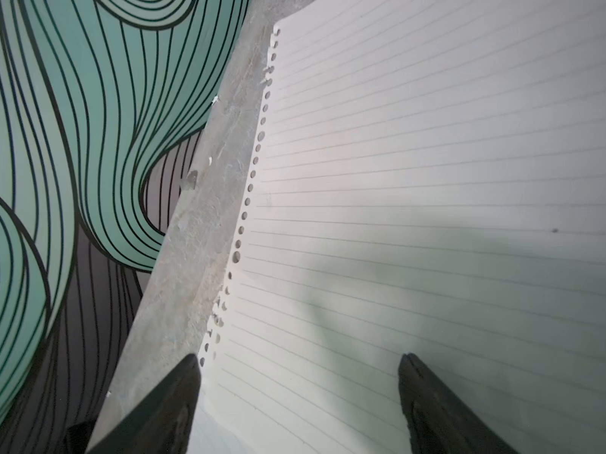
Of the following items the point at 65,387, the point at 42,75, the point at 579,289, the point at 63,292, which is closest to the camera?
the point at 579,289

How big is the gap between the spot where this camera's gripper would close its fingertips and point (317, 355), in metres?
0.032

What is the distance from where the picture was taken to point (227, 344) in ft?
0.539

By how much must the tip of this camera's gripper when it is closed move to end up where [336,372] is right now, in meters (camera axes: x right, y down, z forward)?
(0.017, 0.012, 0.022)

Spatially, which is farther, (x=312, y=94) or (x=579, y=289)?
(x=312, y=94)

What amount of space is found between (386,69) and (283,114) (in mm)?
72

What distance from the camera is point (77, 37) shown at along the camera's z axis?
21.1 centimetres

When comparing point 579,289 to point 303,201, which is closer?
point 579,289

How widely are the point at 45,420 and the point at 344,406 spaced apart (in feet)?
1.231

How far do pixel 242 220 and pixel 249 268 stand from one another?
34 millimetres

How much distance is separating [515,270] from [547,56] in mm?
74

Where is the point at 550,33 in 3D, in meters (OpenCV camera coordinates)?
(0.090, -0.066, 0.095)

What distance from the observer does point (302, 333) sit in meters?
0.133

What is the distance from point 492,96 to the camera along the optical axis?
0.103m

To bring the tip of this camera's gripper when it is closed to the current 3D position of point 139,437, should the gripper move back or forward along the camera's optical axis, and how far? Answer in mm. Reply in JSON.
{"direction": "back", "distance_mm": 35}

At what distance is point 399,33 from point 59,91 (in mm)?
272

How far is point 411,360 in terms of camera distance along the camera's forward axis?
0.305ft

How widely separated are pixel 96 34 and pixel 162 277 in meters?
0.210

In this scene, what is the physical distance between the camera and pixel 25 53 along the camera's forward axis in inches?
7.60

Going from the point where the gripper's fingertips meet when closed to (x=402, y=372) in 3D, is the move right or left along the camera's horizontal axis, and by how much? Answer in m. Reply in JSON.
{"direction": "right", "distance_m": 0.038}

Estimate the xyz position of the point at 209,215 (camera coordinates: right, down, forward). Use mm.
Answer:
(-78, -9, 209)

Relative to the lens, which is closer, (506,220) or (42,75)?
(506,220)

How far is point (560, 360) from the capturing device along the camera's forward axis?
3.06 inches

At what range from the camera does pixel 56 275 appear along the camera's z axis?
24.8 centimetres

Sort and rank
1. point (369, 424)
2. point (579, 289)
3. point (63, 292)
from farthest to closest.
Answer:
point (63, 292) > point (369, 424) > point (579, 289)

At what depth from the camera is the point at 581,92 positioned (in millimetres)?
87

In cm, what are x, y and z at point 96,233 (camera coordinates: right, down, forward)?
(-21.9, 0.7, 26.2)
